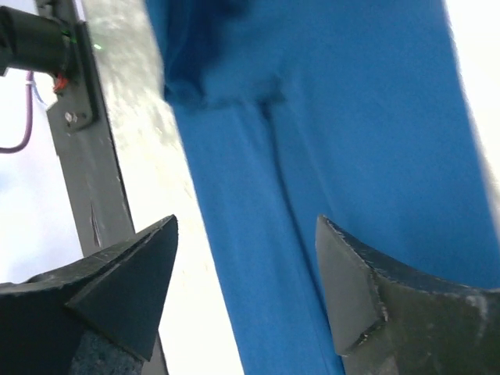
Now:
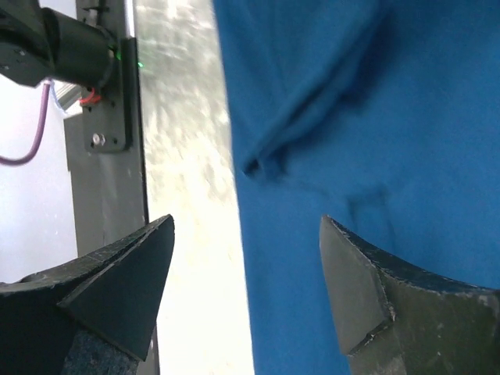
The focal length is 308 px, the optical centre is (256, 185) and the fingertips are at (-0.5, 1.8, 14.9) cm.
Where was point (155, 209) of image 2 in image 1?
[126, 168]
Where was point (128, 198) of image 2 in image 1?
[104, 165]
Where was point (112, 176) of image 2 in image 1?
[89, 149]
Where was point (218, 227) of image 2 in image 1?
[173, 168]
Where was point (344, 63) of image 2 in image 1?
out of view
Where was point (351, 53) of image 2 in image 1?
out of view
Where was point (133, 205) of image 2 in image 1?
[109, 170]
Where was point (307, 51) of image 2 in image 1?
out of view
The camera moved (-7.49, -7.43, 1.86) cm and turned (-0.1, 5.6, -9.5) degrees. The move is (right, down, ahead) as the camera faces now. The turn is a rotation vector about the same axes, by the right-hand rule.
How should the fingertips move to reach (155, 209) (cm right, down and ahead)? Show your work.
Same point in image 1: (126, 168)
Lens distortion: small
Corrected for the turn = (126, 168) rotated by (0.1, -5.6, 9.5) degrees = (94, 142)
Parallax in y = 142 - 209 = -67 px
Pixels from centre = 142 - 185 = -43 px
Depth = (focal length * move down - pixels from centre * move ahead) / parallax = (308 * (-7.43) - (-43) * 1.86) / (-67) = (-2288.44 - (-79.98)) / (-67) = -2208.46 / (-67) = 33.0 cm
Right of the camera = (x - centre x) * depth / focal length = (155 - 256) * 33.0 / 308 = -10.8 cm
Down from the camera = (y - centre y) * depth / focal length = (209 - 185) * 33.0 / 308 = 2.6 cm
From the fingertips = (right, down, depth) - fingertips = (-10.8, 2.6, 33.0) - (-0.5, 1.8, 14.9) = (-10.3, 0.8, 18.1) cm
Between the fingers? no
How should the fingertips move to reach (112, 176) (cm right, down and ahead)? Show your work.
Same point in image 1: (89, 149)
Lens distortion: small
Corrected for the turn = (89, 149) rotated by (0.1, -5.6, 9.5) degrees = (57, 115)
Parallax in y = 115 - 176 = -61 px
Pixels from centre = 115 - 185 = -70 px
Depth = (focal length * move down - pixels from centre * move ahead) / parallax = (308 * (-7.43) - (-70) * 1.86) / (-61) = (-2288.44 - (-130.2)) / (-61) = -2158.24 / (-61) = 35.4 cm
Right of the camera ≈ -16.7 cm
Down from the camera ≈ -1.1 cm
From the fingertips = (right, down, depth) - fingertips = (-16.7, -1.1, 35.4) - (-0.5, 1.8, 14.9) = (-16.2, -2.9, 20.5) cm
Between the fingers? no
